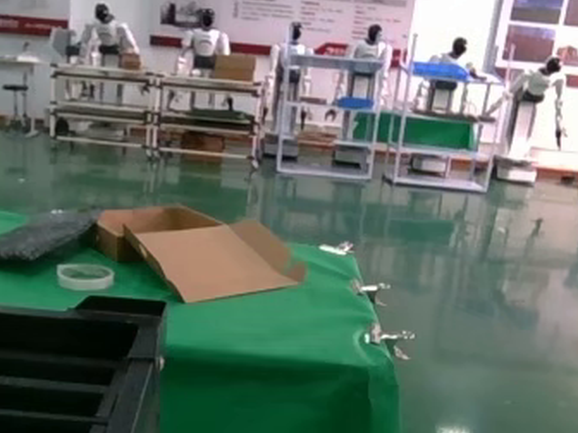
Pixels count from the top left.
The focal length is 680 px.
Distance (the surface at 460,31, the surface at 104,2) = 3.6 m
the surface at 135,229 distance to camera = 1.4 m
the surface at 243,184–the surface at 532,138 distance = 3.1 m
